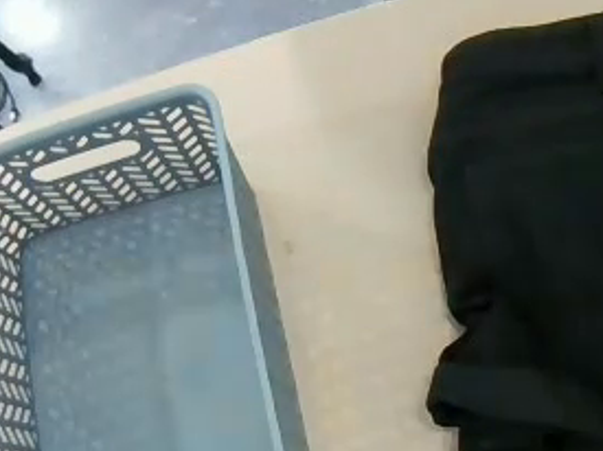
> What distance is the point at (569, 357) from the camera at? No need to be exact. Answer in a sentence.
The distance from the camera to the point at (569, 357) is 46 cm.
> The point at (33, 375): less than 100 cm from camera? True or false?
True
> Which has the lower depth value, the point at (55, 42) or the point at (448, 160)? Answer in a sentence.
Weighing the point at (55, 42) against the point at (448, 160) for camera distance, the nearer is the point at (448, 160).
